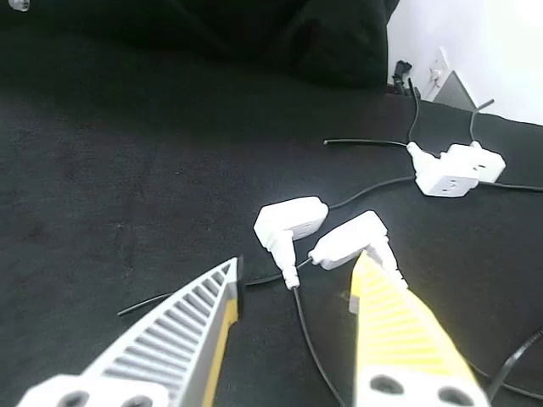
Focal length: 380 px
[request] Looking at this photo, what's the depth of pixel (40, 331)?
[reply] about 0.216 meters
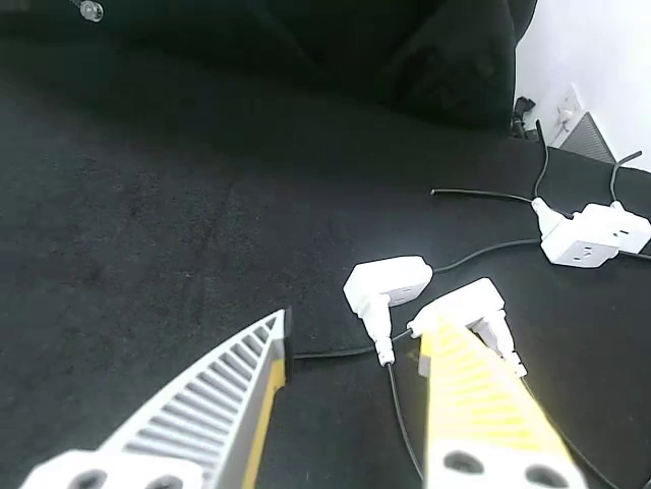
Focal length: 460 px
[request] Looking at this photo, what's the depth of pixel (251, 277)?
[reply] about 0.282 meters
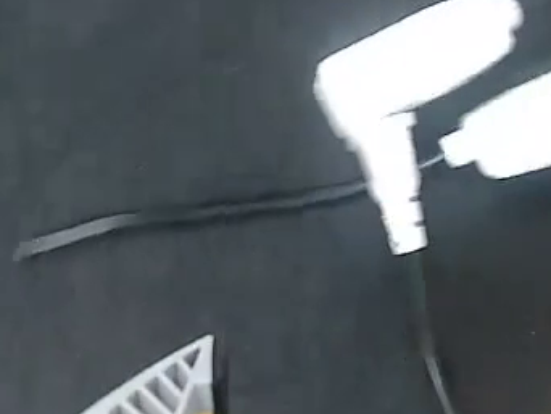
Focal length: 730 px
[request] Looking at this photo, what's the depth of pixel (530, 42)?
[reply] about 0.226 meters
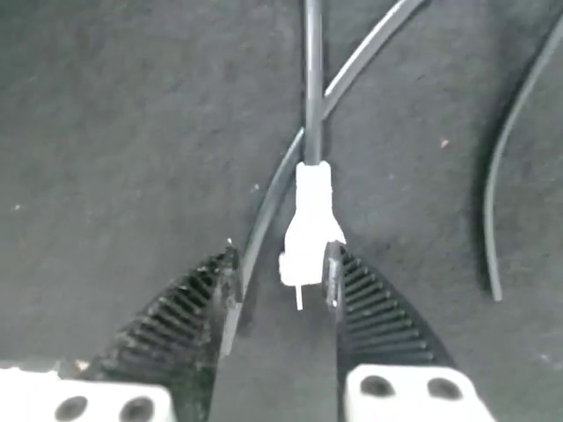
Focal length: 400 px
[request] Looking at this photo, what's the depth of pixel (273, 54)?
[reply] about 0.108 meters
